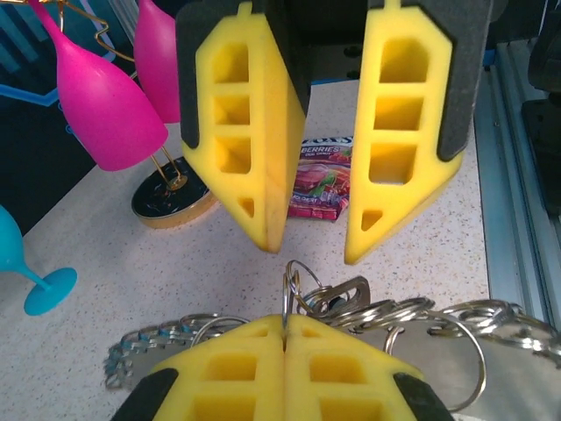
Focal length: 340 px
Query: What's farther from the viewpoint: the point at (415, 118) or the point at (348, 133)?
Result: The point at (348, 133)
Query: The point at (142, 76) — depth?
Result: 36.3 cm
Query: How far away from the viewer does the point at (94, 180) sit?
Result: 66.8 cm
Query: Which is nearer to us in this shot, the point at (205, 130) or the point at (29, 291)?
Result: The point at (205, 130)
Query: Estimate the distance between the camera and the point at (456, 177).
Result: 39.7 cm
